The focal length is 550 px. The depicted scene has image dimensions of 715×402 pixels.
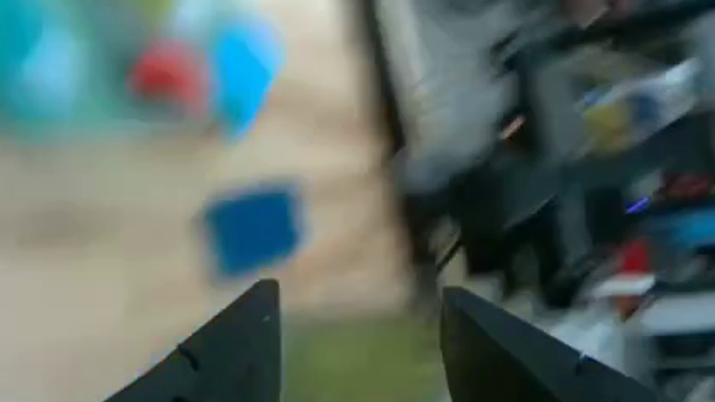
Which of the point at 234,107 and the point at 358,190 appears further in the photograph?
the point at 358,190

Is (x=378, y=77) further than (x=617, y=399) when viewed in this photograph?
Yes

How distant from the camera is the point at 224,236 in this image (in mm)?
437

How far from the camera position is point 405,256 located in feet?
2.370

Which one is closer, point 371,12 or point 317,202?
point 317,202

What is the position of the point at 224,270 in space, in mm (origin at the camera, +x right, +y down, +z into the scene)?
(-106, 55, 429)

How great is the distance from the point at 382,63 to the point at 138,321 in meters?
0.528

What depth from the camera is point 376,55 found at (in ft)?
2.502

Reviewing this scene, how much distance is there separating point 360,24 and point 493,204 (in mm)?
295

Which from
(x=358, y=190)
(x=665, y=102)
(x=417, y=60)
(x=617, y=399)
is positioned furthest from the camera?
(x=665, y=102)

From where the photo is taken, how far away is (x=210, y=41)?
1.369 ft

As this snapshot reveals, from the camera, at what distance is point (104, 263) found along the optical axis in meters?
0.337

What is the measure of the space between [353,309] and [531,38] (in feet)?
2.342

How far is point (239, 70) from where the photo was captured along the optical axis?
44.4 cm

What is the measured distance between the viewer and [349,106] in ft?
2.187

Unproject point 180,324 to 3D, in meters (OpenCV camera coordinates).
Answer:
(-0.126, 0.088, 0.380)

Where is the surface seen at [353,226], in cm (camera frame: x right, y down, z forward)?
(-0.6, 2.9, 61.9)

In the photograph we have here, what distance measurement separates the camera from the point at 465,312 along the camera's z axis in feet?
0.305

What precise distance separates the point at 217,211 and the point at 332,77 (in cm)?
27.4

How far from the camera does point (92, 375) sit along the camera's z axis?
0.316 metres

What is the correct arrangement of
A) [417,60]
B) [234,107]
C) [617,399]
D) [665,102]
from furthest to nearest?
[665,102] > [417,60] > [234,107] > [617,399]

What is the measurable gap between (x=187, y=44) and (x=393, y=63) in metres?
0.448

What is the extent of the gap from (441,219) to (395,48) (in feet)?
0.870
